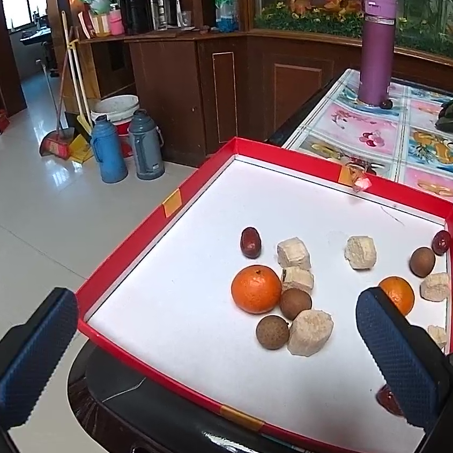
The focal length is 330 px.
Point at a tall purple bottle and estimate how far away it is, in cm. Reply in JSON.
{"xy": [381, 7], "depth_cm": 44.5}
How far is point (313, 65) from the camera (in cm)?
132.7
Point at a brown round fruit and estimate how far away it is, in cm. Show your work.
Location: (271, 331)
Edges: (255, 332), (289, 332)
Size in the image = 289 - 255 = 34 px
Real size ≈ 2.1 cm
Distance = focal length · real size / size in the image = 330 · 2.1 / 34 = 20.4 cm
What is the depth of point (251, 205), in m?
0.317
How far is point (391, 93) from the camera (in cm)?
60.5
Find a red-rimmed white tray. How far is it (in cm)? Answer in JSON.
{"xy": [158, 304], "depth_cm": 23.0}
